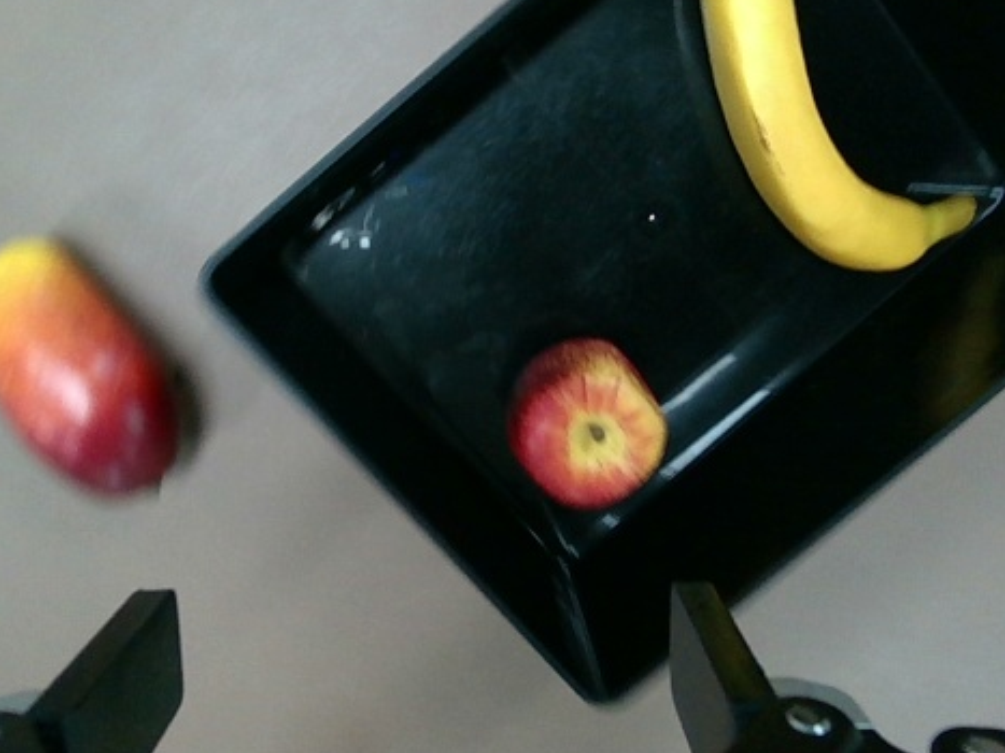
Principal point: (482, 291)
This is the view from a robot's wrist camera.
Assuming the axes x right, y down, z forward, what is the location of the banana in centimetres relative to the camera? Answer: (17.0, -3.2, 38.4)
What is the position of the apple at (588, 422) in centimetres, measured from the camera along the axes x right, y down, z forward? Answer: (4.5, 5.6, 35.5)
